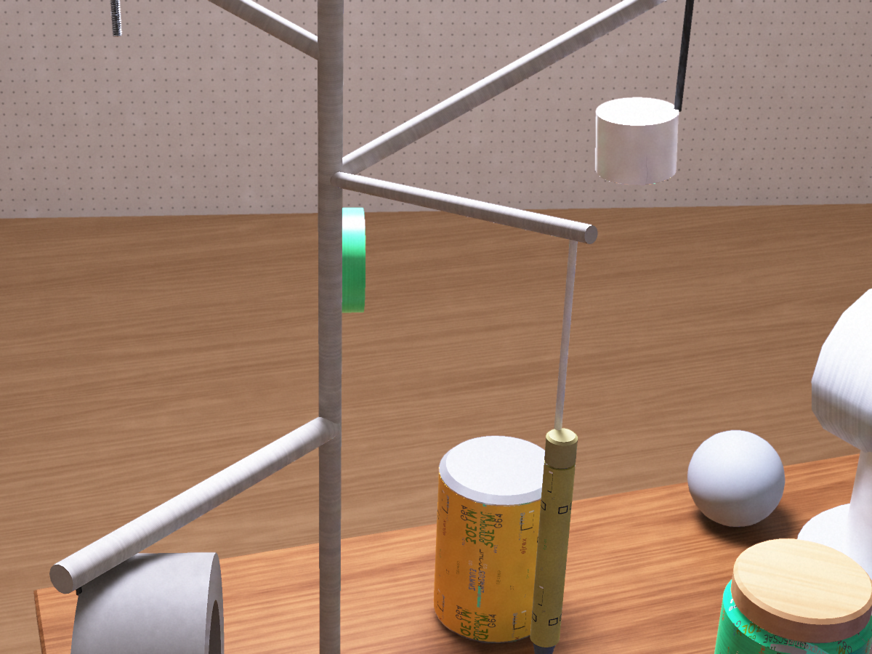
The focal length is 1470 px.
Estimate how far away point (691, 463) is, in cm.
102.1
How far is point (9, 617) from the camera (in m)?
2.045
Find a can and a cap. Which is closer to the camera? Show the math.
Can: pixel (487, 538), depth ≈ 86.7 cm
Cap: pixel (636, 141), depth ≈ 66.2 cm
Depths: 66.2 < 86.7
Closer: cap
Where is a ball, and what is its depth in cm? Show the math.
Pixel: (736, 478)
Endpoints: (692, 456), (780, 500)
Span in the image = sqrt((780 - 692)^2 + (500 - 456)^2) = 98 px
True span ≈ 6.6 cm
Depth = focal length * true span / span in the image = 1470 * 6.6 / 98 = 99.0 cm
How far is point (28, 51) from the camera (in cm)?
310.8
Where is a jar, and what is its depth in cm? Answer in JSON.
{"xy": [796, 602], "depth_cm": 71.6}
